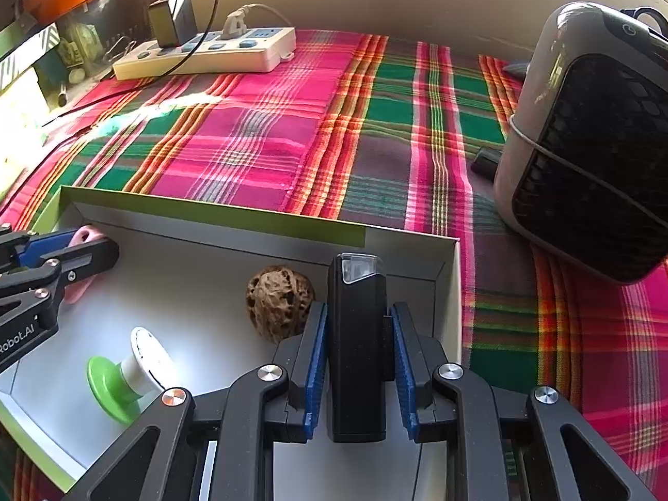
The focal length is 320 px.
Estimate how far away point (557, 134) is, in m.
0.11
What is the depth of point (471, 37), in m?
0.36
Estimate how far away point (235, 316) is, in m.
0.14
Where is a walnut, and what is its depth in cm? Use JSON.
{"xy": [279, 301], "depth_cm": 11.4}
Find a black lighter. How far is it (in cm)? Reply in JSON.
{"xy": [356, 350], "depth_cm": 9.7}
